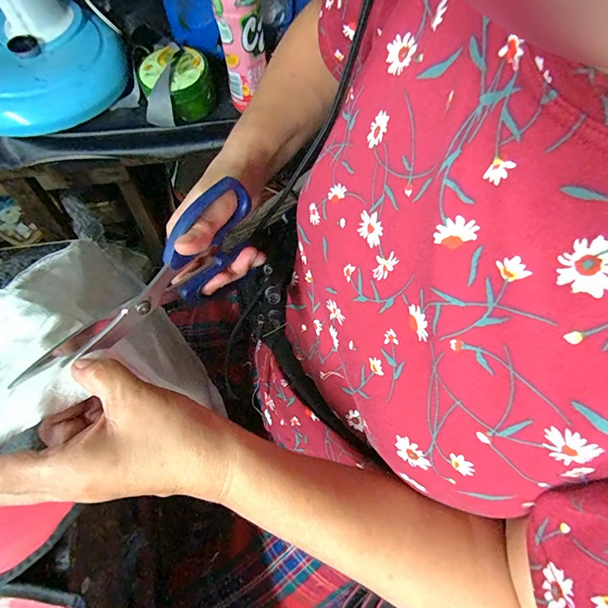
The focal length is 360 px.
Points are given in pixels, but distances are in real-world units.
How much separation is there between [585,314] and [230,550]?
43.3 cm

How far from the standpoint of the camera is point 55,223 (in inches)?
27.78

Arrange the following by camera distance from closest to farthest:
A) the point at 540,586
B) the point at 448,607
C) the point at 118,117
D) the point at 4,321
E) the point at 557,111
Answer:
the point at 557,111 < the point at 540,586 < the point at 448,607 < the point at 4,321 < the point at 118,117

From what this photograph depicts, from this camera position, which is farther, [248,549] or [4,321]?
[248,549]

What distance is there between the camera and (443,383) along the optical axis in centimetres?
17.4

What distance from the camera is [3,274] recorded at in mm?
335

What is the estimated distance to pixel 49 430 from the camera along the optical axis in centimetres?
22.1

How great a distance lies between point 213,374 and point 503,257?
43.4 centimetres

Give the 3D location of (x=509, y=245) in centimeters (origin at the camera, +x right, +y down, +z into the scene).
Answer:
(7.9, -2.2, 14.0)

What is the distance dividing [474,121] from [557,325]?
0.279ft

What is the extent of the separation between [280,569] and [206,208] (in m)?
0.377

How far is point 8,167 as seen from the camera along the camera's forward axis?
574 millimetres

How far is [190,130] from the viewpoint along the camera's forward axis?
22.75 inches

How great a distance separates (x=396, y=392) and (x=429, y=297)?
2.35 inches

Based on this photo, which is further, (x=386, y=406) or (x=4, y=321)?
(x=4, y=321)

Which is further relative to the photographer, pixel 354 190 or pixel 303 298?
pixel 303 298

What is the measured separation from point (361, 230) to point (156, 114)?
0.453 metres

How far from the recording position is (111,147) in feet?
1.857

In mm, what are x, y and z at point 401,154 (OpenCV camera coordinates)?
(50, -77, 188)

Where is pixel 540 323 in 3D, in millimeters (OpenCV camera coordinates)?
(90, 7, 138)

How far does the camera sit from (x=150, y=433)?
19.2 centimetres

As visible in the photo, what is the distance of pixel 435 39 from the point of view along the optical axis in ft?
0.545

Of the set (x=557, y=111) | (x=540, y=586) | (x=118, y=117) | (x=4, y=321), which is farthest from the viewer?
(x=118, y=117)
